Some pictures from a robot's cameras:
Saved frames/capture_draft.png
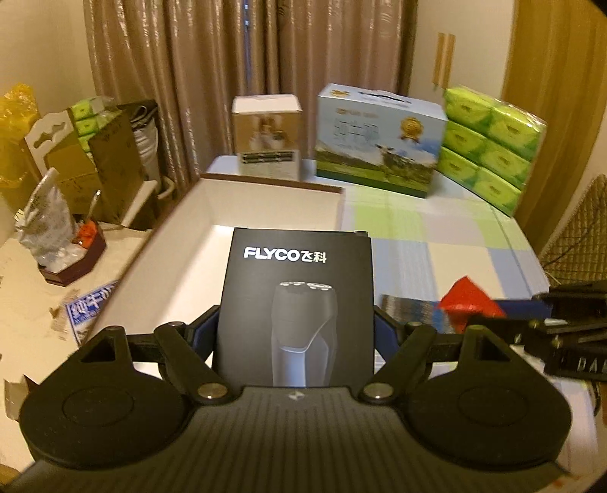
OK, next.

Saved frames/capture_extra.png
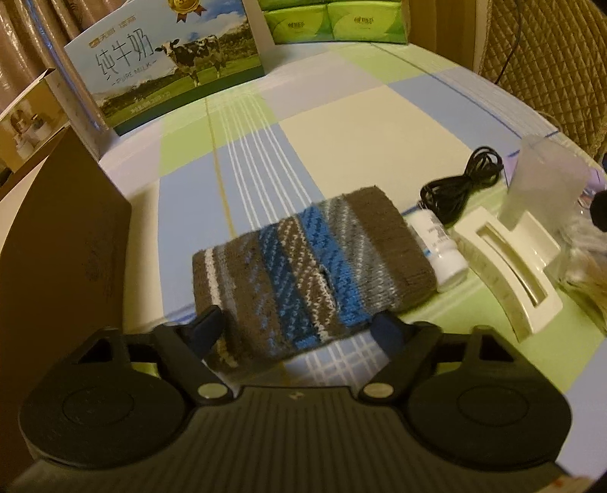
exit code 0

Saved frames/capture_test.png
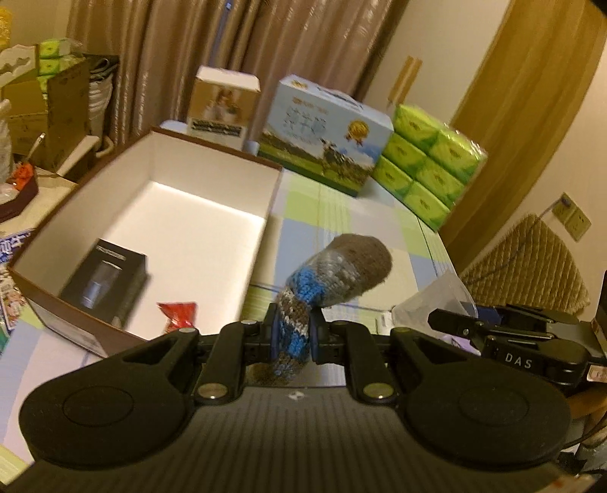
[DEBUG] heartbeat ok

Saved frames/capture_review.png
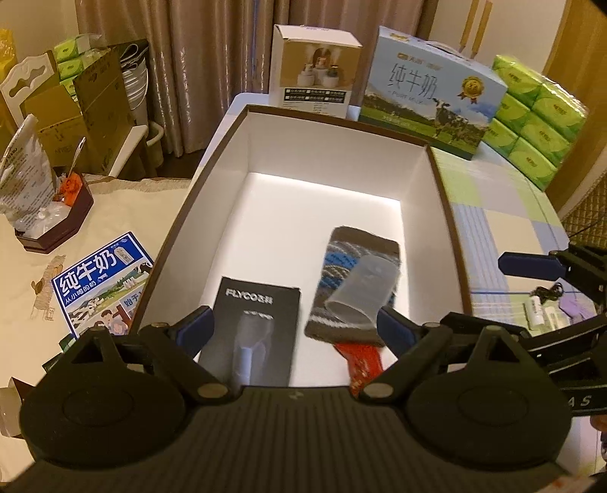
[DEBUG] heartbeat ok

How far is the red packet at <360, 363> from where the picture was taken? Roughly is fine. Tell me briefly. Close to 248 millimetres.
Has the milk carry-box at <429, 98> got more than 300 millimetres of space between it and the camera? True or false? True
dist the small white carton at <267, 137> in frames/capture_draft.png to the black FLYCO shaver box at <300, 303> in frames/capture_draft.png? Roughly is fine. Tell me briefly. It comes to 487 millimetres.
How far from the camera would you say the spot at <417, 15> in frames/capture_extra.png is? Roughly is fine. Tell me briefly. 483 millimetres, roughly.
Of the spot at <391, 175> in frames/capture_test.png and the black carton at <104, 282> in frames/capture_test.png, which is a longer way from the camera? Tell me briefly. the spot at <391, 175> in frames/capture_test.png
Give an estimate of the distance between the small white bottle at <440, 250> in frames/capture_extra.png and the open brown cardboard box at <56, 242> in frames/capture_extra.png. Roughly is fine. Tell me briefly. That's roughly 246 millimetres.
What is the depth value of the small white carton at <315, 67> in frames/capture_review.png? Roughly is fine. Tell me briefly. Maybe 400 millimetres.
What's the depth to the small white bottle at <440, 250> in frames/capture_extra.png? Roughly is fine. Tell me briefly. I'd say 148 millimetres.
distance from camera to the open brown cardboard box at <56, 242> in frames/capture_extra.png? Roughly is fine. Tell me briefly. 140 millimetres, roughly.
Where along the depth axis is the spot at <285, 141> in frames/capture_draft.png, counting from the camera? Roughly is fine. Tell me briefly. It's about 555 millimetres away.
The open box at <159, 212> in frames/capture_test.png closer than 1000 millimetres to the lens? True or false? True
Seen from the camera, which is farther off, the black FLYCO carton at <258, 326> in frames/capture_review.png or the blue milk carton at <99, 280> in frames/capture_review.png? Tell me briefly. The blue milk carton is the more distant one.
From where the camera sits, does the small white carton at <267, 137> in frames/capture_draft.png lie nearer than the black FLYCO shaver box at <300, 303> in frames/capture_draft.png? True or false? False
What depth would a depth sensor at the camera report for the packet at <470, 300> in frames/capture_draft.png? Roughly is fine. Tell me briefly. About 151 millimetres from the camera.
